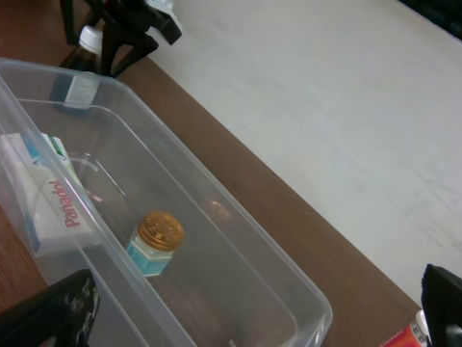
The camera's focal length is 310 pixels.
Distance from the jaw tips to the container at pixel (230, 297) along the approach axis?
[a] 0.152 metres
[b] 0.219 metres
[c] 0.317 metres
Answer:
[a] 0.152 metres
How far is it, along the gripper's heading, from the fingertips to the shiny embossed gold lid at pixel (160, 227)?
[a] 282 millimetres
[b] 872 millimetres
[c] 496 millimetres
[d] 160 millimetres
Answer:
[d] 160 millimetres
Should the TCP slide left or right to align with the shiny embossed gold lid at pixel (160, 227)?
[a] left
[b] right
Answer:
[a] left
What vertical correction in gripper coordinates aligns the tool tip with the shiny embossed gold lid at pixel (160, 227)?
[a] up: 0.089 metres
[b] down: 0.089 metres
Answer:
[b] down: 0.089 metres
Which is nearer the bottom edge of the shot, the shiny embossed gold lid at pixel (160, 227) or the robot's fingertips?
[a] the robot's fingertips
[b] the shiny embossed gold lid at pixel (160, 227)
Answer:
[a] the robot's fingertips
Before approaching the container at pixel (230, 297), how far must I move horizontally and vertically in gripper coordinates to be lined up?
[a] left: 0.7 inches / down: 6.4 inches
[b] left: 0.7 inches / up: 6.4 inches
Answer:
[a] left: 0.7 inches / down: 6.4 inches
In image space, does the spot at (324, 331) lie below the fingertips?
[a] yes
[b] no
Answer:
[a] yes
